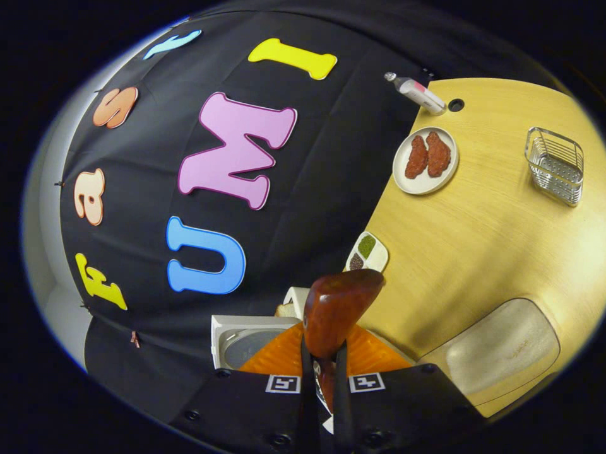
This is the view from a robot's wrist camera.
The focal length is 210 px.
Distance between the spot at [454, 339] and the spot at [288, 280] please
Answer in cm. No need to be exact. 61 cm
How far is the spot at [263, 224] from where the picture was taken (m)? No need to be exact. 0.66 m
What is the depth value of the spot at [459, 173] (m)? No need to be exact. 0.33 m
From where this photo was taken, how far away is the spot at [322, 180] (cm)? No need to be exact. 64 cm
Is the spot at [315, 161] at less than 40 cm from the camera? No
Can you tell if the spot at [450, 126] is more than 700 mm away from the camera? No
